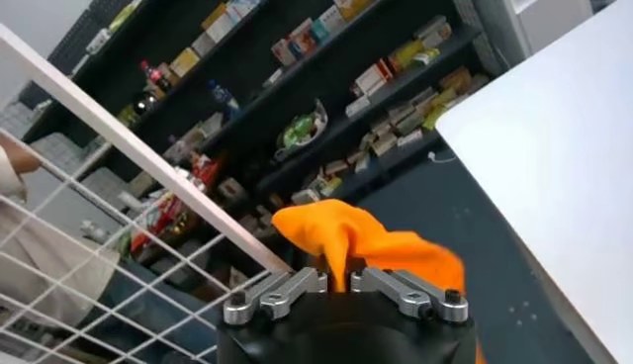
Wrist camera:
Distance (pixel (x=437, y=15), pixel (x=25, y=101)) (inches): 88.0
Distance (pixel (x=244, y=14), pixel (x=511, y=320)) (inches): 64.1
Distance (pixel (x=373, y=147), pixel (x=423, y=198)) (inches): 16.8
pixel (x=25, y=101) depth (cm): 177.0
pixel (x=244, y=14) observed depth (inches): 56.5
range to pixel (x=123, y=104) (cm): 183.0
